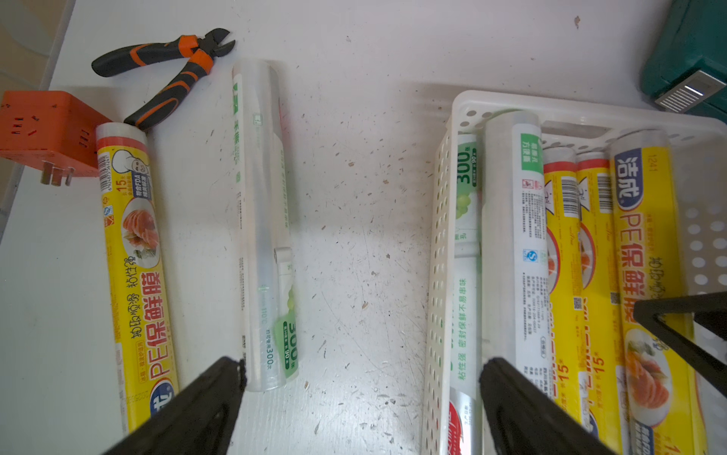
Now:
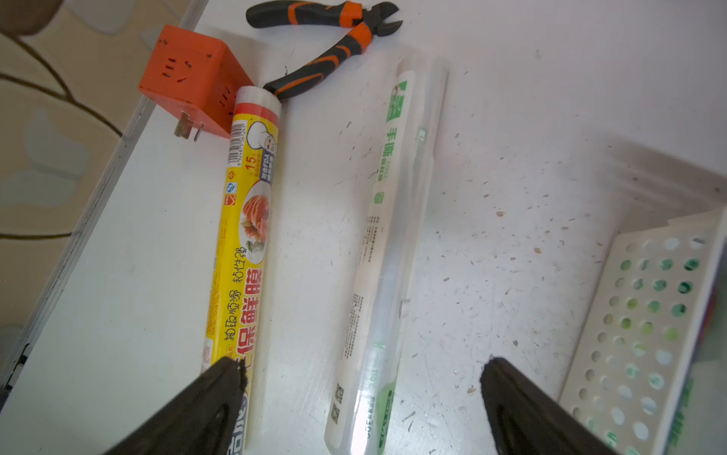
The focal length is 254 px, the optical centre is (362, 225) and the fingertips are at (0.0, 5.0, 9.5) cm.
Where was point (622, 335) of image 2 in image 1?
[443, 214]
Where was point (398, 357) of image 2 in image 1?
[287, 295]
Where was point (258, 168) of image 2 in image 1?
[130, 188]
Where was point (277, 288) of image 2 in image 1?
[182, 287]
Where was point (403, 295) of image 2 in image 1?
[276, 244]
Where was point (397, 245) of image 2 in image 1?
[261, 208]
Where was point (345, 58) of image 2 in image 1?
[194, 81]
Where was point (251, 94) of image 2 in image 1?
[108, 129]
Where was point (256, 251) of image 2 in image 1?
[146, 257]
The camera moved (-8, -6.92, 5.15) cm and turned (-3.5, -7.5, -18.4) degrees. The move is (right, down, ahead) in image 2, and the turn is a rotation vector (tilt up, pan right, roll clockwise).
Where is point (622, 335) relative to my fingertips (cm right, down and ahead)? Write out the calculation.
Match in image 1: (443, 214)
Lens distortion: small
Without the rotation = (443, 214) rotated by (3.5, 7.5, 18.4) degrees = (483, 231)
Shift in x = 483 - 622 = -139 px
Pixels from centre = 483 - 362 = 121 px
Depth = (focal length · move right - pixels from centre · move ahead) / shift = (254 · (-8) - 121 · 5.15) / (-139) = (-2032 - 623.15) / (-139) = -2655.15 / (-139) = 19.1 cm
Right of the camera ≈ 19.6 cm
Down from the camera ≈ 7.7 cm
Offset = (right, down, depth) - fingertips = (19.6, 7.7, 19.1) - (0.0, 5.0, 9.5) = (19.6, 2.7, 9.6) cm
Would closing now pinch that exact spot? no
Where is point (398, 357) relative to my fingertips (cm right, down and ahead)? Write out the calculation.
Match in image 1: (287, 295)
Lens distortion: small
Without the rotation = (287, 295) rotated by (3.5, 7.5, 18.4) degrees = (307, 256)
Shift in y = 256 - 357 = -101 px
Pixels from centre = 256 - 225 = 31 px
Depth = (focal length · move down - pixels from centre · move ahead) / shift = (254 · (-6.92) - 31 · 5.15) / (-101) = (-1757.68 - 159.65) / (-101) = -1917.33 / (-101) = 19.0 cm
Right of the camera ≈ 2.7 cm
Down from the camera ≈ 9.2 cm
Offset = (right, down, depth) - fingertips = (2.7, 9.2, 19.0) - (0.0, 5.0, 9.5) = (2.7, 4.2, 9.5) cm
Would closing now pinch that exact spot? no
